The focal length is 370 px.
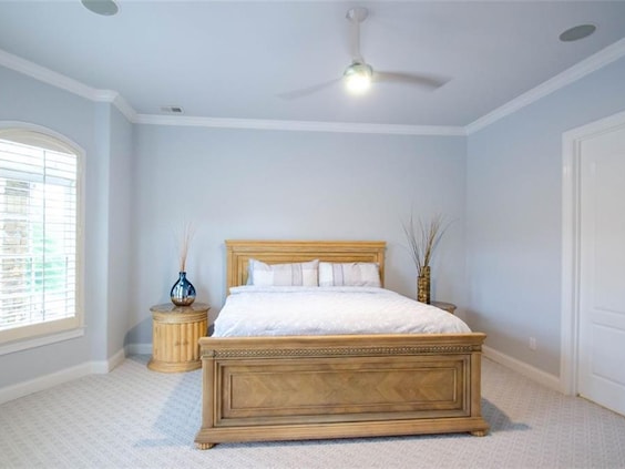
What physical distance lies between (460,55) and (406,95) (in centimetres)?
83

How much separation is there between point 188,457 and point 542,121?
13.3 ft

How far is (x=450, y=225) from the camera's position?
15.7 feet

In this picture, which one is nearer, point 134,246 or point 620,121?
point 620,121

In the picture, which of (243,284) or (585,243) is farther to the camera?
(243,284)

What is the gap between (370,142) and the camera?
4.66 metres

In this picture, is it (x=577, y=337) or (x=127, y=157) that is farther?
(x=127, y=157)

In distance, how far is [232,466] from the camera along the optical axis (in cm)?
214

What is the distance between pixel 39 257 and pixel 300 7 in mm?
2896

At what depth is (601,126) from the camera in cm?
299

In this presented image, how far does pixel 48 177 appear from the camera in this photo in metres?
3.16

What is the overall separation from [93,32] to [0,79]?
3.39ft

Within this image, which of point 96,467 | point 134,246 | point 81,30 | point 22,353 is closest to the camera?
point 96,467

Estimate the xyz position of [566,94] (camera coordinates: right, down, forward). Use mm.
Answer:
(2234, -1229, 3305)

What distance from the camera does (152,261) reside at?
4262 millimetres

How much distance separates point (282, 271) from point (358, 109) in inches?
77.6

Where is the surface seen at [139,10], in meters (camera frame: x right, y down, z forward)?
(-1.11, -1.42, 2.30)

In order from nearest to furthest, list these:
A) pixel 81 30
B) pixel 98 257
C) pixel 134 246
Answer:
1. pixel 81 30
2. pixel 98 257
3. pixel 134 246

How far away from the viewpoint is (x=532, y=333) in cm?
368

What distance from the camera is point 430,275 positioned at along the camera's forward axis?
466 centimetres

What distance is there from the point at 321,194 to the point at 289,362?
256 centimetres

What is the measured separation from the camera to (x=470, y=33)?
8.50ft

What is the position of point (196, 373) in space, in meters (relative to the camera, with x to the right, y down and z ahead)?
(-1.17, 1.39, 3.64)
